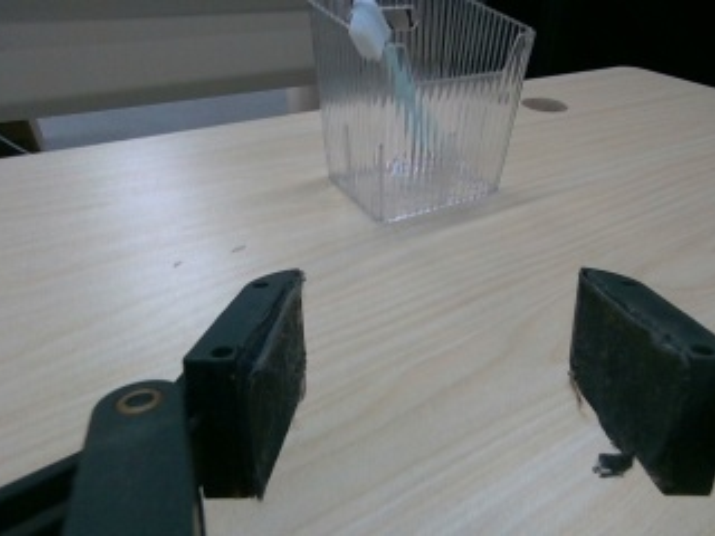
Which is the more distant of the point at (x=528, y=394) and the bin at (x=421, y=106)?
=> the bin at (x=421, y=106)
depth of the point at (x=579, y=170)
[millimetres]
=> approx. 365 millimetres
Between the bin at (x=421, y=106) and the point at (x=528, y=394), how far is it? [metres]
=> approx. 0.160 metres
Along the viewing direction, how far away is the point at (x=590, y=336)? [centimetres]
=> approx. 9.3 centimetres
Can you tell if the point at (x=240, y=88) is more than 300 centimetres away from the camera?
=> no
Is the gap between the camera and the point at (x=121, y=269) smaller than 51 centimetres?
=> yes
